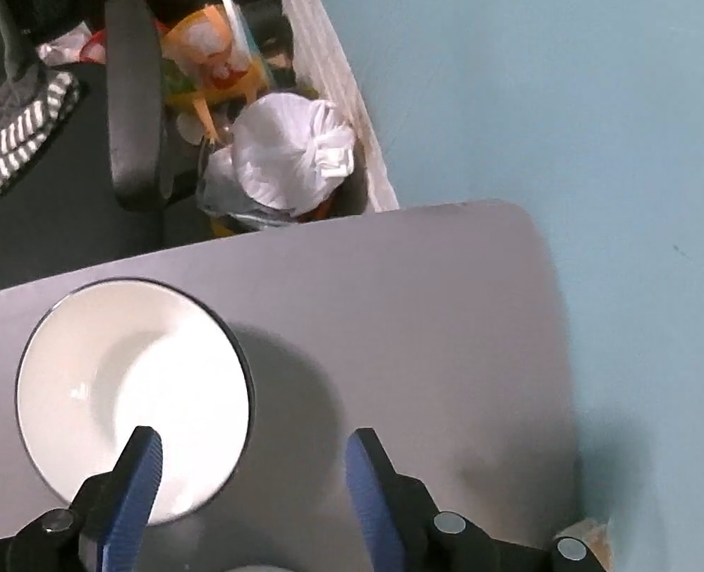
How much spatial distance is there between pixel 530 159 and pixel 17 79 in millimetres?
643

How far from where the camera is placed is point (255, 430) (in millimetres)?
239

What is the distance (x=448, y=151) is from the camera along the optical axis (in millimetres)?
403

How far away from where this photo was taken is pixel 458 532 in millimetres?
81

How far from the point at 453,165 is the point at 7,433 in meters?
0.44

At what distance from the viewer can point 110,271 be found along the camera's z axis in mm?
245

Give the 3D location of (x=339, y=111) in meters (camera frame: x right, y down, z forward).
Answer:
(-0.009, -0.267, 0.628)

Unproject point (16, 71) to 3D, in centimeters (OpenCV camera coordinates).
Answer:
(-44.8, -33.1, 42.6)

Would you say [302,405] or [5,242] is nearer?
[302,405]

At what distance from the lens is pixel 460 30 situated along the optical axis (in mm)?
306

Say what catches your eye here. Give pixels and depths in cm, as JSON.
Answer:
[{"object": "single wide plate", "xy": [130, 396], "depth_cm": 21.3}, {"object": "tied white bag", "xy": [293, 156], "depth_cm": 63.9}, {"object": "black office chair", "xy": [25, 226], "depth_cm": 45.5}, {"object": "grey table", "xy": [413, 312], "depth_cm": 26.5}]

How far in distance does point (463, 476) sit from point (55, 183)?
57.5cm

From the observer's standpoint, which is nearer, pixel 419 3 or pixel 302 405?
pixel 302 405

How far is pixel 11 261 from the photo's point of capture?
0.44m

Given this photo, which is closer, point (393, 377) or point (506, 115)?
point (393, 377)

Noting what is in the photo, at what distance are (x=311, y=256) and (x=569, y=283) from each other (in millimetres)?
172

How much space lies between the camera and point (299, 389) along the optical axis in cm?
24.6

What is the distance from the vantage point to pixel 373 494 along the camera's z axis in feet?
0.33
